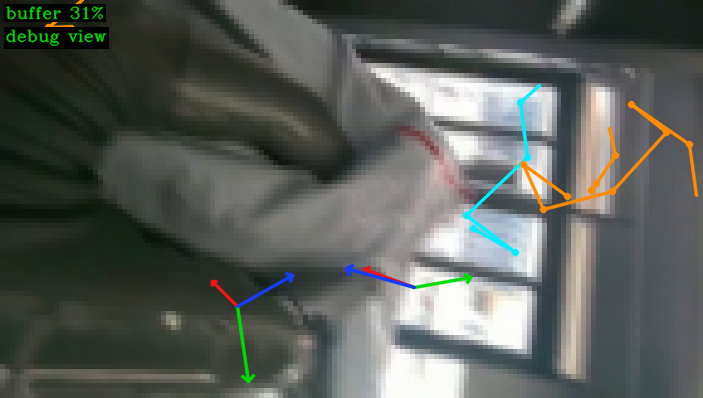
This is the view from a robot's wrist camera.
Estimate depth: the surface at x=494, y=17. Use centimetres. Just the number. 39
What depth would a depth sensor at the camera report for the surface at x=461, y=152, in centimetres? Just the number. 271
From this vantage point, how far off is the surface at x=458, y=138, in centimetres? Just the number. 274
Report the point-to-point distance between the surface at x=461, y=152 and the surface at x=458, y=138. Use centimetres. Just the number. 11
